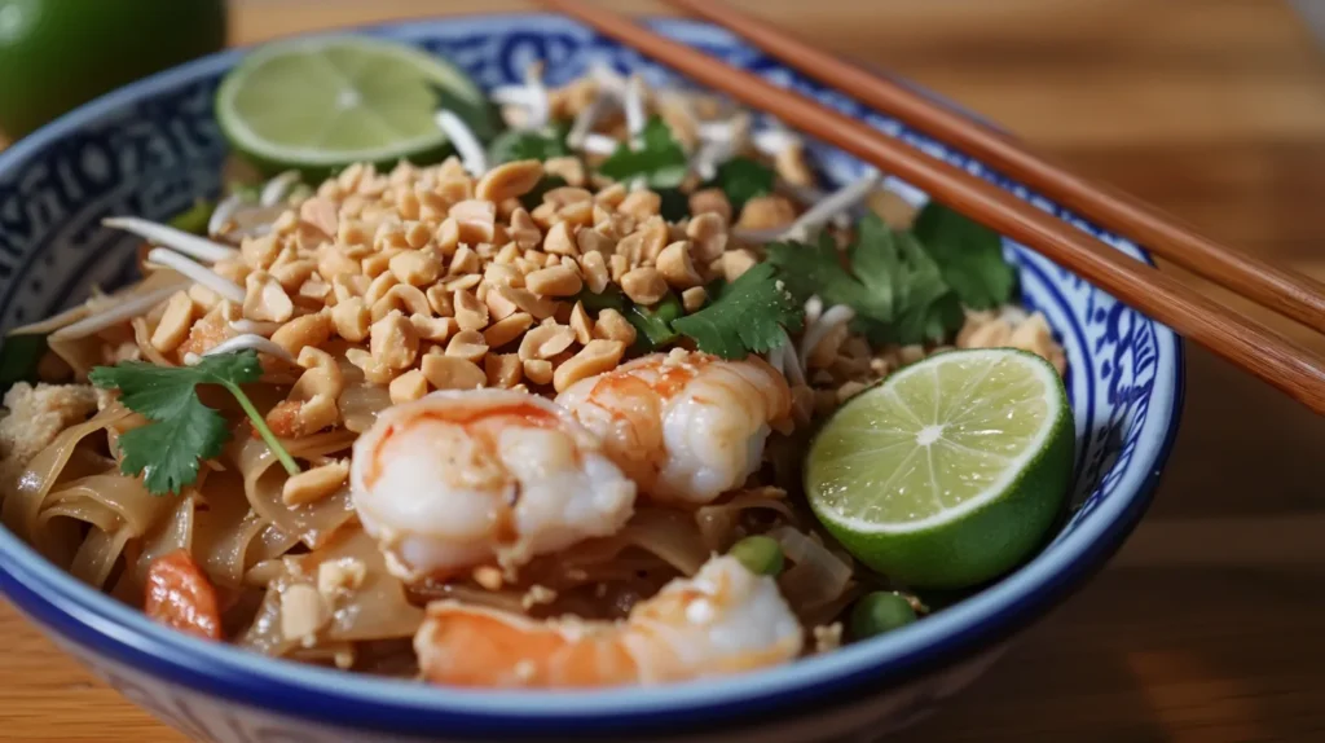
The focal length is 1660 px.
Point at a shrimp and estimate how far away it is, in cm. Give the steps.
Location: (617, 649)
Opposite edges: (419, 658), (795, 620)
Apparent span = √((795 - 419)² + (658 - 620)²) = 378 px
Actual span ≈ 5.7 cm
Depth = focal length · actual span / apparent span = 1660 · 5.7 / 378 = 25.0 cm
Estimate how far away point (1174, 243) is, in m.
0.326
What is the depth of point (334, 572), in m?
0.274
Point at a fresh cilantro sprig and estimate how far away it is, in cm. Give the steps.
Location: (181, 417)
Opposite edges: (120, 436), (256, 409)
Apparent span = √((256 - 120)² + (436 - 409)²) = 139 px
Actual span ≈ 2.4 cm
Depth = focal length · actual span / apparent span = 1660 · 2.4 / 139 = 28.7 cm
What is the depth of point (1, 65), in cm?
39.8
